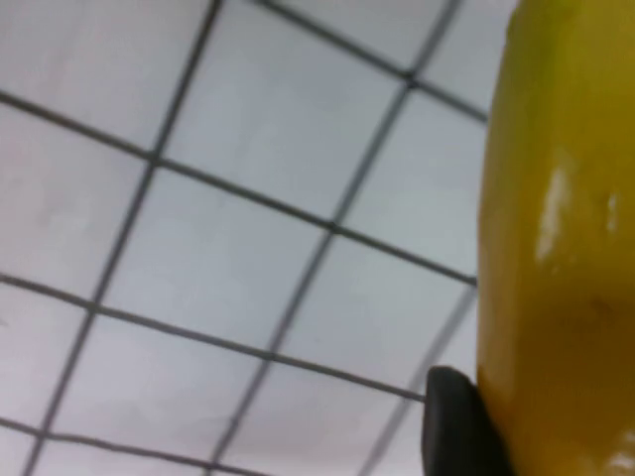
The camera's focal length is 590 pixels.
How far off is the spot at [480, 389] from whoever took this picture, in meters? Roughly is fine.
0.10 meters
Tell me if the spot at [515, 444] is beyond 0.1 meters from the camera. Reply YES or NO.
NO
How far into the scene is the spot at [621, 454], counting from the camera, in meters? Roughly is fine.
0.08 meters
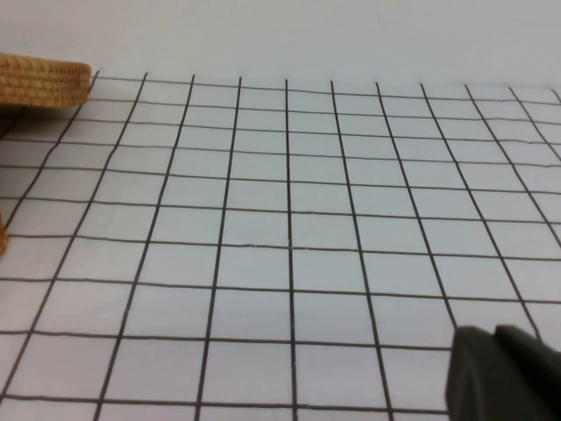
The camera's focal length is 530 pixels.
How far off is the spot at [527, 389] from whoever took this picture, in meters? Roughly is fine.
0.09 meters
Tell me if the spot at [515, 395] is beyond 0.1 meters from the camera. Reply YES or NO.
NO
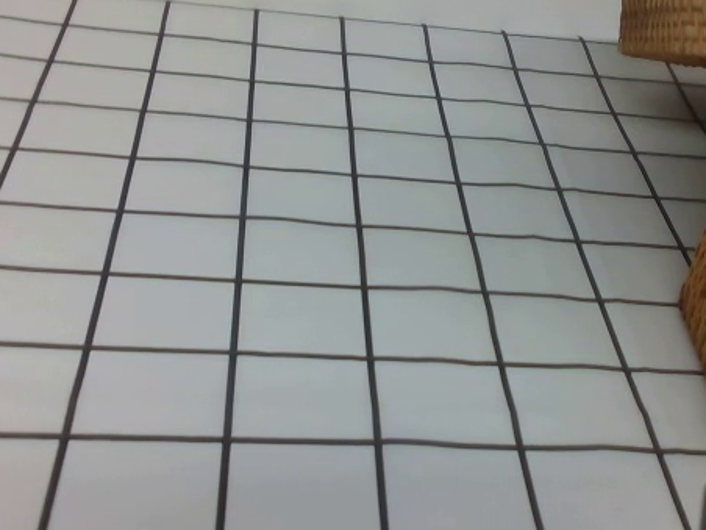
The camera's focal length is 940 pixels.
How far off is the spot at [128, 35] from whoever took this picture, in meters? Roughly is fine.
0.60 meters
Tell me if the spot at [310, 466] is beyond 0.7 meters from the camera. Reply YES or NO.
NO
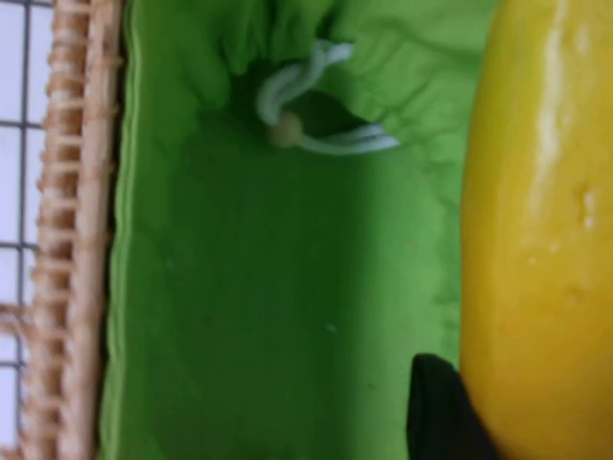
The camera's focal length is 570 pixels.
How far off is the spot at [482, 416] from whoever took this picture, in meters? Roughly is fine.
0.09 meters
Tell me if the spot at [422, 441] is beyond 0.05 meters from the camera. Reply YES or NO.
YES
